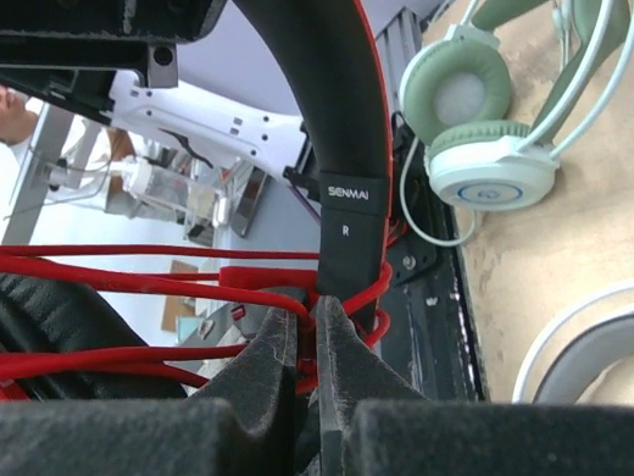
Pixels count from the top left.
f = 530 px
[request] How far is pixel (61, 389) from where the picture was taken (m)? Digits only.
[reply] 0.12
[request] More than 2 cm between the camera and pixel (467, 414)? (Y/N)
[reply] Y
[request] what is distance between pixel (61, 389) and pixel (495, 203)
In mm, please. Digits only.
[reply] 402
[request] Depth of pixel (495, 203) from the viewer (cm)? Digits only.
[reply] 45
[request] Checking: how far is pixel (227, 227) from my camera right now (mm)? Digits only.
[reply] 1041
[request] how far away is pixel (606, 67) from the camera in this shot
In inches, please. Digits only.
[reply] 17
